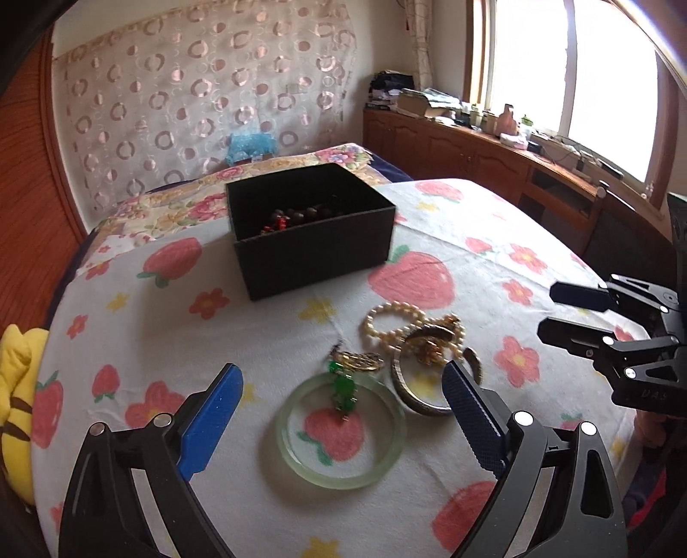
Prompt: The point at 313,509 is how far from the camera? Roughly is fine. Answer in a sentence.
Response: In this image, the depth of the point at 313,509 is roughly 10 centimetres.

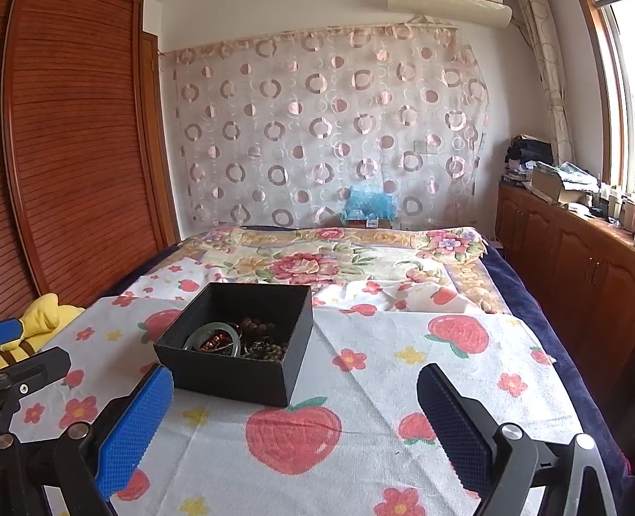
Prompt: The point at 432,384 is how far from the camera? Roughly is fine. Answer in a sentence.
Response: In this image, the depth of the point at 432,384 is roughly 9 centimetres.

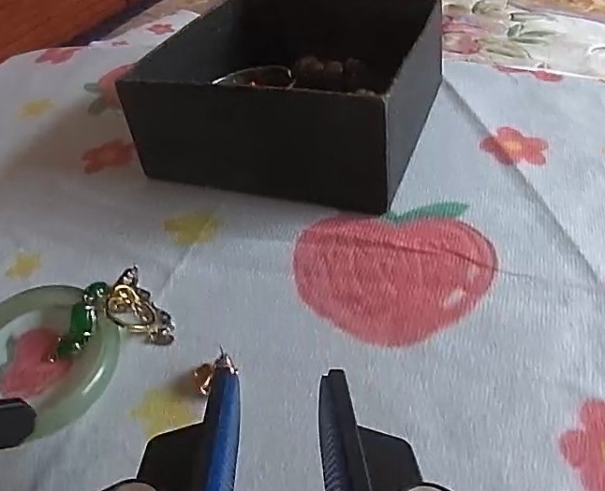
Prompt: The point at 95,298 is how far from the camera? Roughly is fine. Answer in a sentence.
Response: In this image, the depth of the point at 95,298 is roughly 21 centimetres.

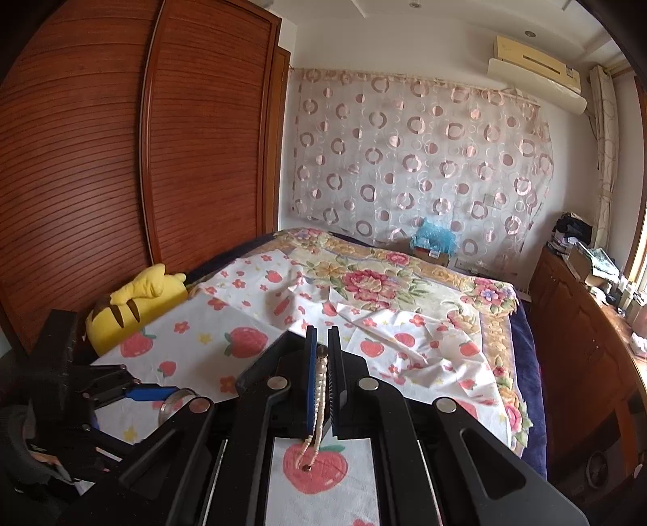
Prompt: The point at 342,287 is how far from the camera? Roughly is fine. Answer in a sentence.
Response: In this image, the depth of the point at 342,287 is roughly 113 centimetres.

